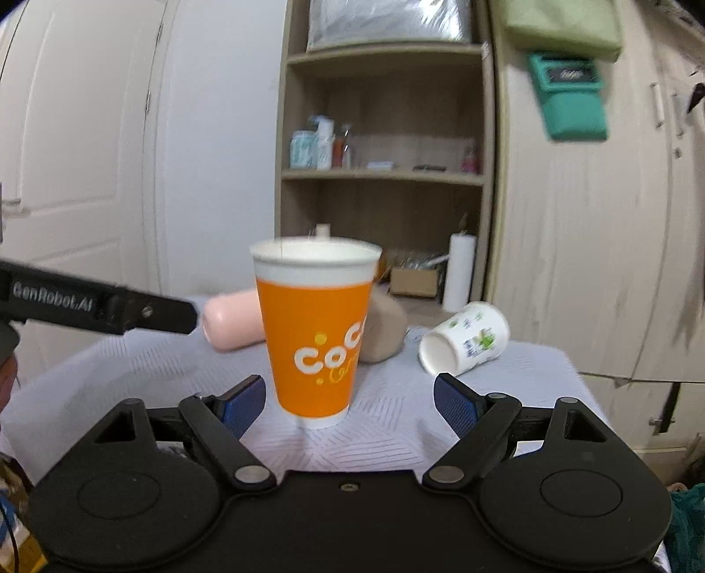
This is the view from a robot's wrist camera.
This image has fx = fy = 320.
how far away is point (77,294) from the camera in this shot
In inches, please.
3.4 inches from the camera.

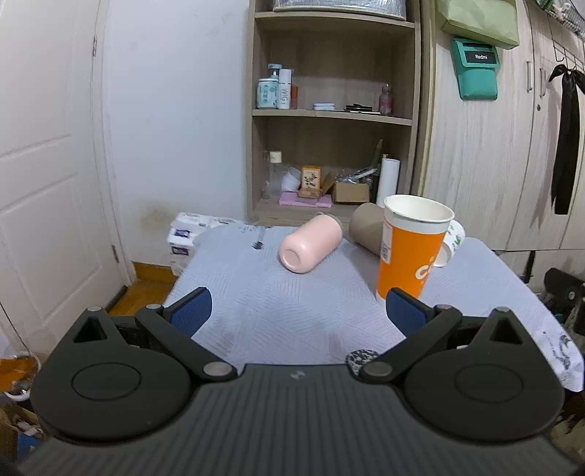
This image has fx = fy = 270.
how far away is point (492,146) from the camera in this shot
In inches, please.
23.7 inches from the camera.

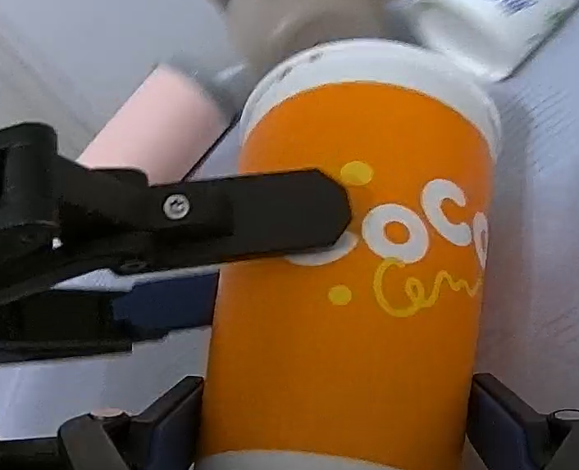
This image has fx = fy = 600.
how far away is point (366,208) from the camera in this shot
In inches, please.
4.7 inches from the camera.

